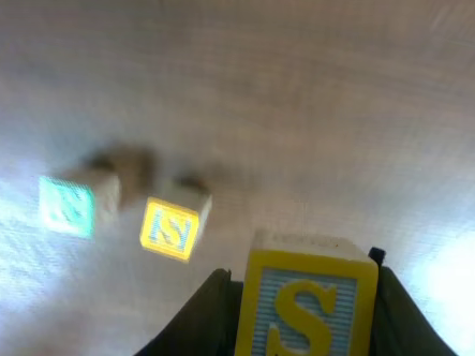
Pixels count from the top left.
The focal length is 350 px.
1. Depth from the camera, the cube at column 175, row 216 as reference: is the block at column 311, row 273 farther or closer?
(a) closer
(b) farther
a
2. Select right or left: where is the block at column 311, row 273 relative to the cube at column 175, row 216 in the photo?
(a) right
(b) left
a
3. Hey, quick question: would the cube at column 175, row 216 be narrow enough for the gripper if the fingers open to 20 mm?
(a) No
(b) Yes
a
